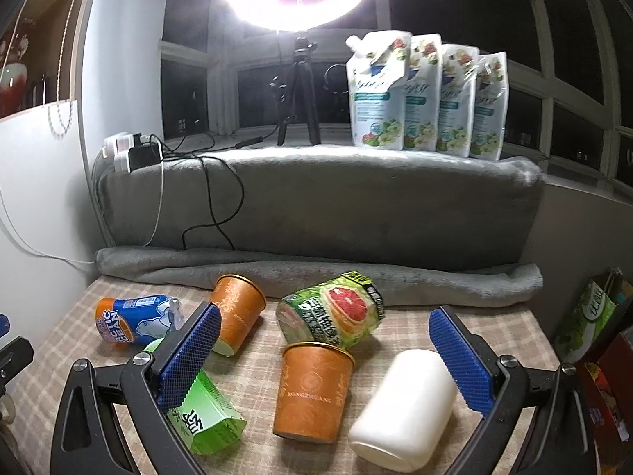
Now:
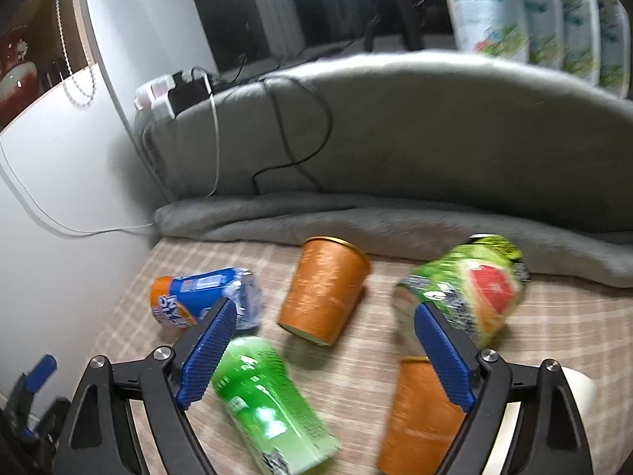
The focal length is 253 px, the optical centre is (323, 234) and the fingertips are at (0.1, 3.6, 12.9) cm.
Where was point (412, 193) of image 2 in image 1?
[300, 250]
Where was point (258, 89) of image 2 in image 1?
[198, 164]
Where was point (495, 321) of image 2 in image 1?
[353, 326]
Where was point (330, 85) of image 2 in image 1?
[246, 168]
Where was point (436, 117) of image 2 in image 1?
[316, 193]
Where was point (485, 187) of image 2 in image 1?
[355, 244]
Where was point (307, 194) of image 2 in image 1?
[222, 250]
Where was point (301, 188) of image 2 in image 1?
[218, 246]
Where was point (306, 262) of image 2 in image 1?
[217, 291]
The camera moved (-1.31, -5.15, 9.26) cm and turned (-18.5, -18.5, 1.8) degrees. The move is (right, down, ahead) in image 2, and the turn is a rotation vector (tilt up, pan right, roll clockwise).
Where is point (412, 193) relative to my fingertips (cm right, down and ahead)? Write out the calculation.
Match in image 1: (300, 250)
Lens distortion: too large to triangulate
Depth by eye ≈ 26.5 cm
Right of the camera ≈ 9.9 cm
Down from the camera ≈ -4.6 cm
From the fingertips = (right, down, depth) − fingertips = (9.9, -4.6, 26.5) − (0.1, 3.6, 12.9) = (9.8, -8.2, 13.6) cm
Between the fingers? no
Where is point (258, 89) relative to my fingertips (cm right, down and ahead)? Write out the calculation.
Match in image 1: (198, 164)
Lens distortion: too large to triangulate
Depth by eye ≈ 24.2 cm
Right of the camera ≈ -7.2 cm
Down from the camera ≈ -16.2 cm
From the fingertips = (right, down, depth) − fingertips = (-7.2, -16.2, 24.2) − (0.1, 3.6, 12.9) = (-7.3, -19.8, 11.3) cm
Between the fingers? no
